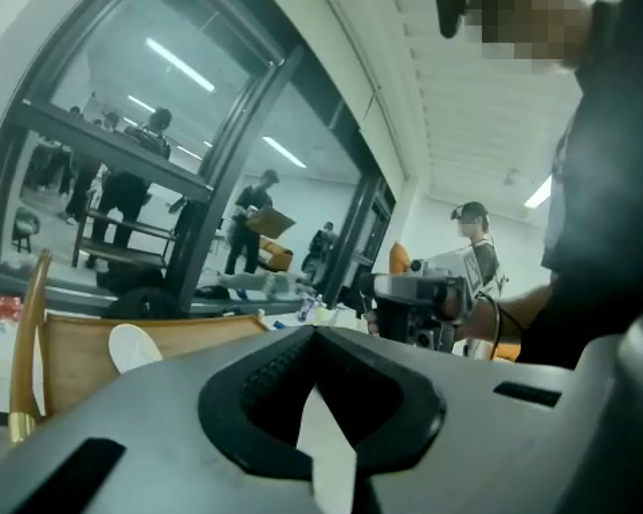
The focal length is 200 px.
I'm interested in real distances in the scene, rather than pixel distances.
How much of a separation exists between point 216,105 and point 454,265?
1150 millimetres

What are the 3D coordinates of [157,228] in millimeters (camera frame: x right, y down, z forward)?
(-788, -115, 799)

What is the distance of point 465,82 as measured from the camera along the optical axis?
4.059 feet

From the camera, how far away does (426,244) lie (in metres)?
3.40

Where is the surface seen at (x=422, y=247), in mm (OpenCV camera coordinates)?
(1786, -136, 3417)

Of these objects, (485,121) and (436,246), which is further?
(436,246)

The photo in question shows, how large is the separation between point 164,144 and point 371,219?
2394mm

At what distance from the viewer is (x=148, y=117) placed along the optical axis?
547 mm

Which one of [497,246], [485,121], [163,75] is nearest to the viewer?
[163,75]

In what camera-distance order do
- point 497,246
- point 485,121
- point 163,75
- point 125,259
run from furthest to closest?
point 497,246 > point 485,121 > point 125,259 > point 163,75

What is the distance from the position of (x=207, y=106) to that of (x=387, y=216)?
2694 millimetres

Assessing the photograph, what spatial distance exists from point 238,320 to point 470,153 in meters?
3.12

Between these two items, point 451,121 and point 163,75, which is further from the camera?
point 451,121

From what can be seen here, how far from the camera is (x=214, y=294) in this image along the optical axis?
1278 mm

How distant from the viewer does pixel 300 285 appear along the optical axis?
2.12 metres

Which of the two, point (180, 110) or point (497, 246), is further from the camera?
point (497, 246)

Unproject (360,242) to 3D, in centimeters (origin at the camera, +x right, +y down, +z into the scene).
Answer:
(47.1, -17.4, 241.9)

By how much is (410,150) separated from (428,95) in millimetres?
751

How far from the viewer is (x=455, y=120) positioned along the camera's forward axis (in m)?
1.74

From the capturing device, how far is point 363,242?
8.608ft

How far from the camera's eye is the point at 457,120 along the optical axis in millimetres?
1730

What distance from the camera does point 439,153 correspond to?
8.052 ft

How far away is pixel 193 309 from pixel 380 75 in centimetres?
222.5
